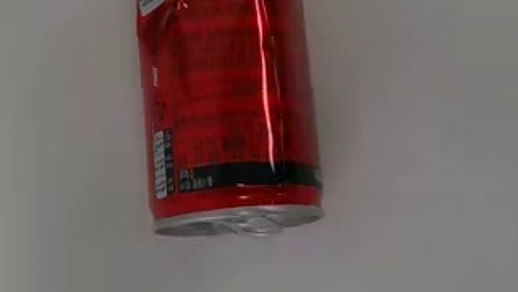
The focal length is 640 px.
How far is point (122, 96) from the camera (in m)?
0.233
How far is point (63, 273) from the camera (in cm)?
22.8
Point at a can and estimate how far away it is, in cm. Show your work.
Pixel: (227, 62)
Opposite edges: (140, 55), (306, 43)
Apparent size = √((306 - 140)² + (55 - 43)²) = 166 px
Real size ≈ 5.0 cm
Distance from the camera = focal length · real size / apparent size = 640 · 5.0 / 166 = 19.3 cm
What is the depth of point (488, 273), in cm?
20.1
